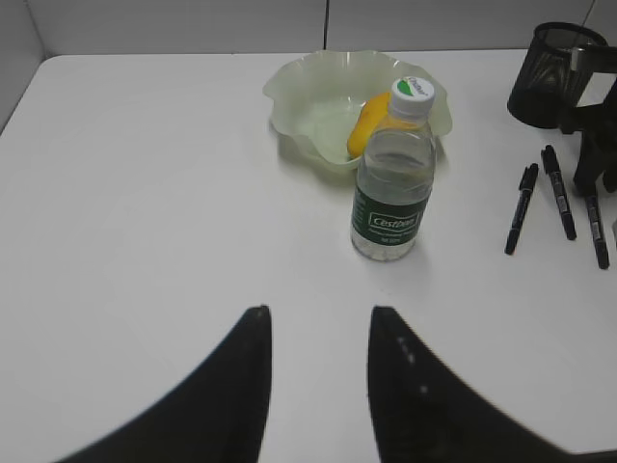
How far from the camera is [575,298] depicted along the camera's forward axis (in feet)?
1.389

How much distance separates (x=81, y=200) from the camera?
478 millimetres

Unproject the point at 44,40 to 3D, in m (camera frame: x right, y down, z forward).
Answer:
(-0.357, -0.236, 0.648)

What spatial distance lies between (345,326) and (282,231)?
11.7 centimetres

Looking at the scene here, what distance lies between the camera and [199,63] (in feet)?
2.195

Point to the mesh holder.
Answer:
[557, 59]

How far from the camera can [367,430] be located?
33.6cm

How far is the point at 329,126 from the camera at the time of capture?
586mm

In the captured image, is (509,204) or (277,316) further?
(509,204)

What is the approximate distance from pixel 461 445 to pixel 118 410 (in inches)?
13.04

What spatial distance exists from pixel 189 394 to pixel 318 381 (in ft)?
0.975

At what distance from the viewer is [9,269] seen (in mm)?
416

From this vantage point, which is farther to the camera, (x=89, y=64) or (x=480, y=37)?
(x=480, y=37)

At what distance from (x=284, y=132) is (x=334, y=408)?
0.277m

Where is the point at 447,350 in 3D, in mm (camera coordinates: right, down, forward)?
(111, 109, 382)

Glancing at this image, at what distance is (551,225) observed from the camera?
0.484m

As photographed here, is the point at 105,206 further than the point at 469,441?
Yes

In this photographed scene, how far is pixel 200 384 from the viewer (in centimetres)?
8.2
